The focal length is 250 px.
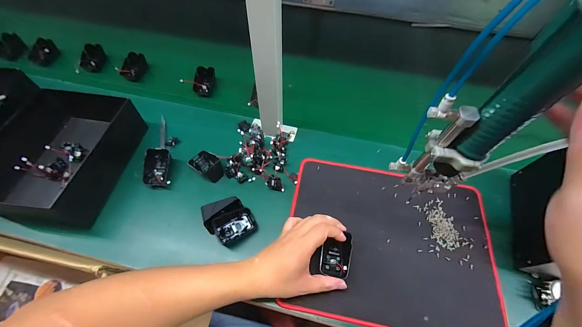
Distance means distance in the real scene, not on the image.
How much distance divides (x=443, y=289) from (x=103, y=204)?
0.598 meters

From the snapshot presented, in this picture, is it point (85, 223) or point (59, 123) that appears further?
point (59, 123)

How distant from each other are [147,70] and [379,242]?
68.2cm

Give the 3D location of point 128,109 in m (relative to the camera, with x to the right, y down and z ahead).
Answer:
(-0.306, -0.102, 0.480)

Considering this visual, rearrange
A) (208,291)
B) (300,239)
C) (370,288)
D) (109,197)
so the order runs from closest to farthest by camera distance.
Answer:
(208,291) < (300,239) < (370,288) < (109,197)

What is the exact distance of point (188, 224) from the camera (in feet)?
1.456

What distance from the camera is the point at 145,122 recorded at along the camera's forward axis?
1.773ft

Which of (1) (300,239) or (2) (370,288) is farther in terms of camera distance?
(2) (370,288)

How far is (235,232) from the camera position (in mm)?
439

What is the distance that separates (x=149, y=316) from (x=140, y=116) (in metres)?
0.395

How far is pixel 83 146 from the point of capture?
0.515 metres

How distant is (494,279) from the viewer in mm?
402

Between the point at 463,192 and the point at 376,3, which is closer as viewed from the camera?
the point at 463,192

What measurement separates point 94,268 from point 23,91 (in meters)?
0.354

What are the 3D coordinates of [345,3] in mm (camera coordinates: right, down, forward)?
(174, -505, 805)

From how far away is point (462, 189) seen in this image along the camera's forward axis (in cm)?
48.3

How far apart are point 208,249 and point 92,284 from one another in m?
0.182

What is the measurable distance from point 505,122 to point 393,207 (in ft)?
0.942

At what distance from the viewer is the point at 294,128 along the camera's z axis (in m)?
0.551

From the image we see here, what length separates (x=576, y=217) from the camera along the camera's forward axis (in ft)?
0.453

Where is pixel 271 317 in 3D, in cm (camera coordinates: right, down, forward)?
(-5.5, 43.5, 72.0)

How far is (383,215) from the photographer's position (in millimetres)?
456

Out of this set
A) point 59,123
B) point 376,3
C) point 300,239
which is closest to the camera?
point 300,239
